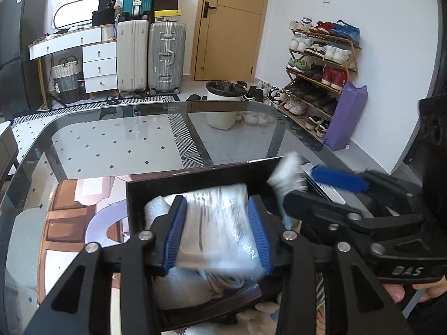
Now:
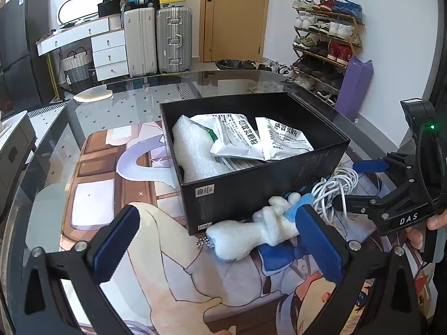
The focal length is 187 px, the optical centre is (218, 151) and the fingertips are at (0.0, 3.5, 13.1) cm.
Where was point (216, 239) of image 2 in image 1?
out of view
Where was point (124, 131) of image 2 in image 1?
[95, 185]
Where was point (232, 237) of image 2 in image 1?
out of view
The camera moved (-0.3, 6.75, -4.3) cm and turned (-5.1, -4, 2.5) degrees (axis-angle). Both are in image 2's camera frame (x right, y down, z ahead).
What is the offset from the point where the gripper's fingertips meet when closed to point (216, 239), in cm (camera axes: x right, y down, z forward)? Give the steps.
Same point in image 1: out of view, so can't triangulate
Estimated depth ≈ 13.9 cm
Right of the camera ≈ -0.2 cm
Down from the camera ≈ 7.1 cm
From the fingertips = (right, down, depth) - fingertips = (-0.2, 7.1, 13.9) - (0.0, 3.5, 13.1) = (-0.2, 3.6, 0.8) cm
Is that point where the fingertips would close? no
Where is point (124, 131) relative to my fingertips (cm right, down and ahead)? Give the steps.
Same point in image 1: (95, 185)
Lens distortion: too large to triangulate
Estimated depth ≈ 27.4 cm
Right of the camera ≈ -15.1 cm
Down from the camera ≈ -3.3 cm
From the fingertips = (right, down, depth) - fingertips = (-15.1, -3.3, 27.4) - (0.0, 3.5, 13.1) = (-15.1, -6.8, 14.3) cm
Is that point where the fingertips would close? no
